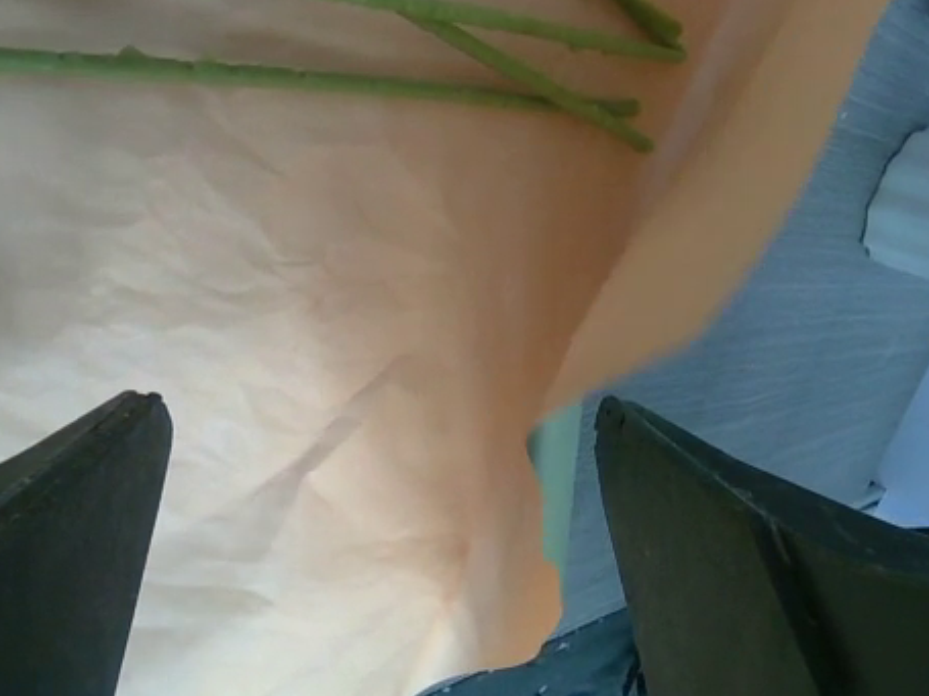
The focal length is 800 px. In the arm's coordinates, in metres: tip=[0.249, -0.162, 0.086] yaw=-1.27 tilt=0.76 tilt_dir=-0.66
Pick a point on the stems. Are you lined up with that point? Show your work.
Stems: at (152, 68)
Going straight down, the gripper lands at: (205, 284)
Offset right in the picture: about -0.009 m
Offset up in the picture: about 0.053 m
Picture right, in the arm's axes = (cos(yaw), sin(yaw)) = (cos(-1.27), sin(-1.27)) = (0.296, -0.955)
Picture up, in the arm's axes = (-sin(yaw), cos(yaw)) = (0.955, 0.296)
Move = offset right * picture right + offset up * picture up = -0.009 * (0.296, -0.955) + 0.053 * (0.955, 0.296) = (0.048, 0.024) m
Target = tip + move = (0.249, -0.162) + (0.048, 0.024) = (0.297, -0.138) m
Distance to move = sqrt(0.048^2 + 0.024^2) = 0.054 m
Lined up (within 0.02 m)? 0.054 >= 0.02, so no
